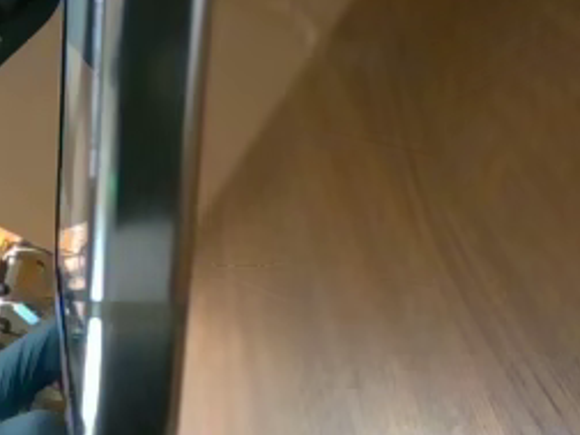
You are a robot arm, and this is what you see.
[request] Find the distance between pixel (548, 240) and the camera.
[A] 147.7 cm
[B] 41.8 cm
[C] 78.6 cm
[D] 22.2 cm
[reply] [B]
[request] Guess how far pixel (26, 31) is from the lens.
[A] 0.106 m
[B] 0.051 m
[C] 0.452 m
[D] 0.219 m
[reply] [D]
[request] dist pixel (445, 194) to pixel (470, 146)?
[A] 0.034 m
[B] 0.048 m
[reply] [A]
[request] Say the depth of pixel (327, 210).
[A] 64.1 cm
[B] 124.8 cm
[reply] [A]
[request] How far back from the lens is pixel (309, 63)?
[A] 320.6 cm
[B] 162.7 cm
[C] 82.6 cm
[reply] [C]
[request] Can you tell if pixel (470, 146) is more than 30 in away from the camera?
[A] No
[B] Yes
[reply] [A]
